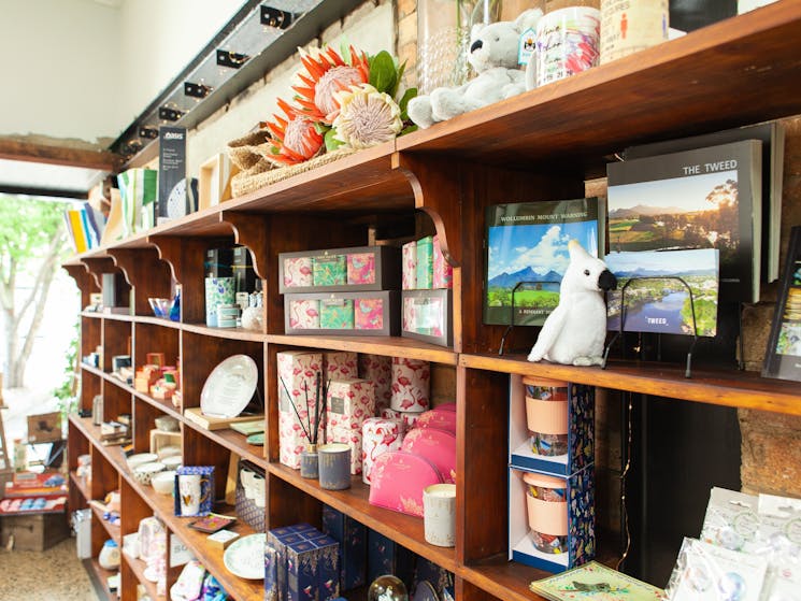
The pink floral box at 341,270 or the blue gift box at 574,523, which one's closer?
The blue gift box, I think.
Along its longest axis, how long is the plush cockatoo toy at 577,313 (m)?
I'd say 0.162 m.
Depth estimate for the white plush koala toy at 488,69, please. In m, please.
That's 1.402 m.
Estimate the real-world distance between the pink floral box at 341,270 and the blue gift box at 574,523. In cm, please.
Roughly 77.6 cm.
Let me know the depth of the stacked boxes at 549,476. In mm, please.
I'd say 1387 mm.
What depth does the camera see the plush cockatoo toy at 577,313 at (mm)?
It's 1251 mm away.
